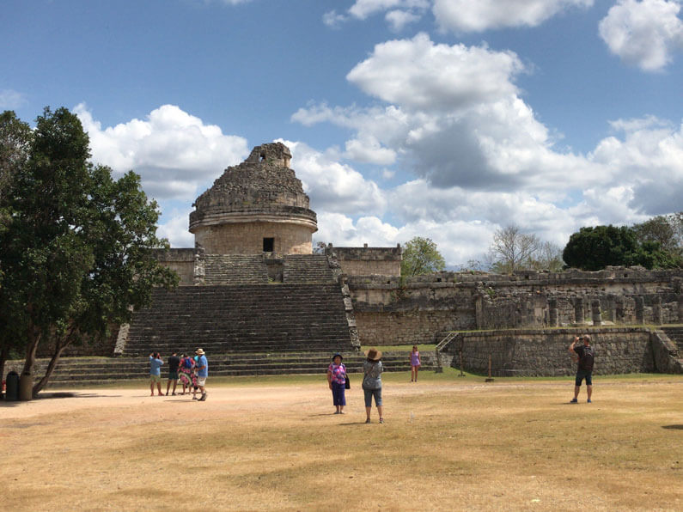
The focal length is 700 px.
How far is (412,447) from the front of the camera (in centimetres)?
844

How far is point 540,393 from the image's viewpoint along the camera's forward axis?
14461mm

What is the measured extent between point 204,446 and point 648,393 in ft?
29.2

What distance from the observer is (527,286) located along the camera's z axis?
28156 millimetres

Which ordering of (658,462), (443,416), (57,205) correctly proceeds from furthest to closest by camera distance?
(57,205) > (443,416) > (658,462)

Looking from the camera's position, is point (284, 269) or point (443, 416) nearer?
point (443, 416)

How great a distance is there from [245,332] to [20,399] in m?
8.43

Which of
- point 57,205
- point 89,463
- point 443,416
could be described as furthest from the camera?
point 57,205

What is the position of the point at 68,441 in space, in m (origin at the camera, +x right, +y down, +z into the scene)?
(-3.93, 2.67, 10.03)

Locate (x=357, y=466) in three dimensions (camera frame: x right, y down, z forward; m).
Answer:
(0.17, 2.25, 7.45)

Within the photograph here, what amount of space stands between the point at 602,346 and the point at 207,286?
14606 mm

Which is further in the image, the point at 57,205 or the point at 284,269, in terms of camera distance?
the point at 284,269

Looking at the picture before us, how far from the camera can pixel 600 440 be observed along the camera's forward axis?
8.31 metres

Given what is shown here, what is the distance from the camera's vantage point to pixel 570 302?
83.0ft

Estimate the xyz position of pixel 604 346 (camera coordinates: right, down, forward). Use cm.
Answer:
(774, 267, 2055)

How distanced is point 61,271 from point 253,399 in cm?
496

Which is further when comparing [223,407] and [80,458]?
[223,407]

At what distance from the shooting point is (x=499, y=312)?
2286cm

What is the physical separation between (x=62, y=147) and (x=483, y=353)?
13.5 metres

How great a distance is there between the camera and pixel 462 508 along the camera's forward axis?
575cm

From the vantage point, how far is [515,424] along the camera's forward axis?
975 centimetres

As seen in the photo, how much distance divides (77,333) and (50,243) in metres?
3.58

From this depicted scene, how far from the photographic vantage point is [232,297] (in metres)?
26.1
